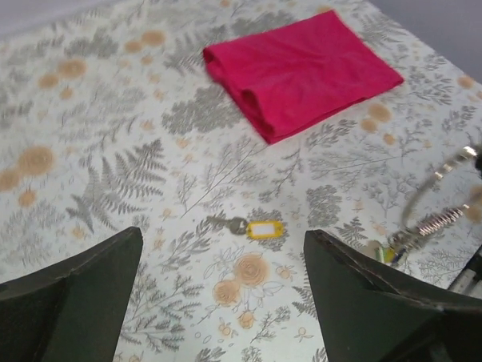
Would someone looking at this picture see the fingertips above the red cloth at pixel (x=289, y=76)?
No.
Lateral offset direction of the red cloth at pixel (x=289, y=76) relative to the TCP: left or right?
For the red cloth at pixel (x=289, y=76), it's right.
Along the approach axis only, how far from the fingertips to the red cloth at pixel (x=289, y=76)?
0.389 meters from the fingertips.
